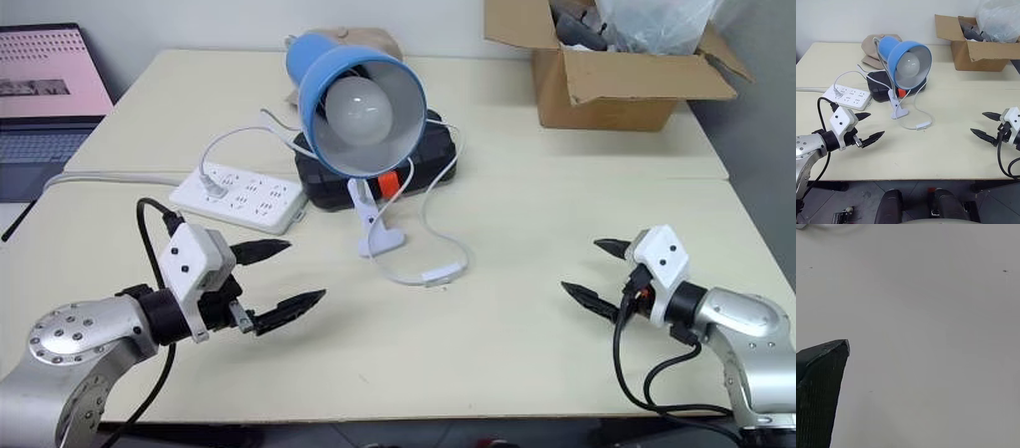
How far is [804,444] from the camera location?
7.3 cm

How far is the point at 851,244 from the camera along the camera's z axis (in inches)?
8.85

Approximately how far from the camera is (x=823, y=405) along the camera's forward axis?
0.280 feet

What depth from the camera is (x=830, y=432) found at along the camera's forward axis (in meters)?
0.090

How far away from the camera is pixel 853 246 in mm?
224

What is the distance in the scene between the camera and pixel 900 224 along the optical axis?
239 millimetres
